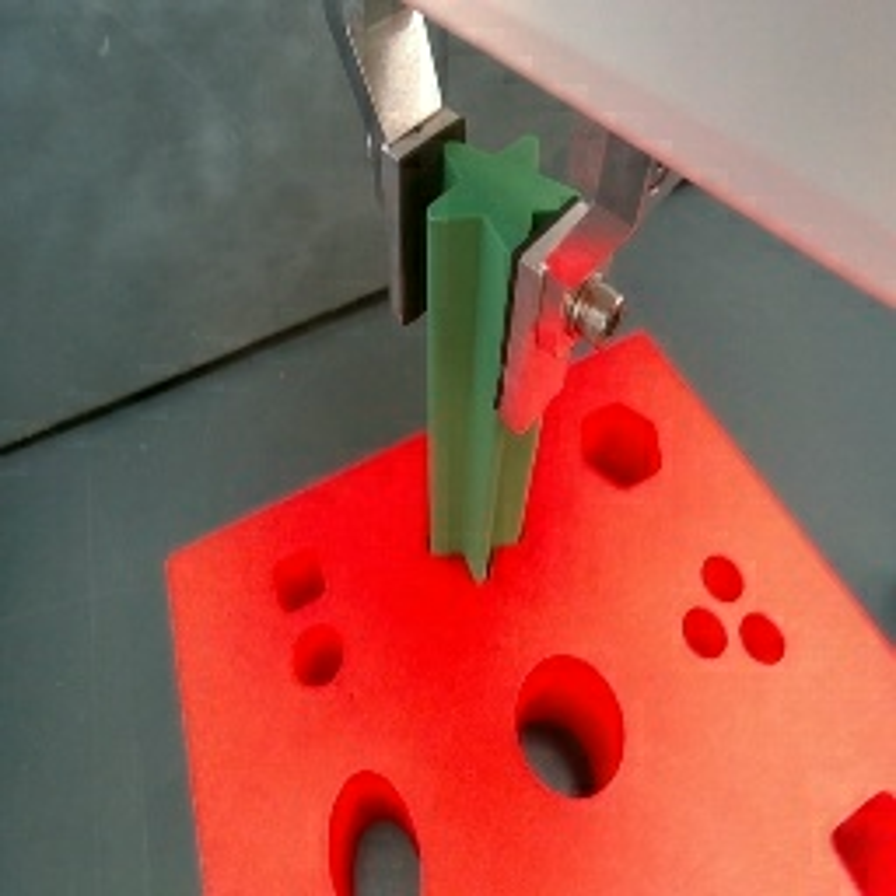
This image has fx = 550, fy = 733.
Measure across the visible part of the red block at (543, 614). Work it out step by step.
True size ≈ 25.5 cm
Edges: (173, 614), (866, 614)
Size in the image = 866 - 173 = 693 px
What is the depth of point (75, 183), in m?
0.30
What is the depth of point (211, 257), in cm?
32.4
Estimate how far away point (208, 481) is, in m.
0.30
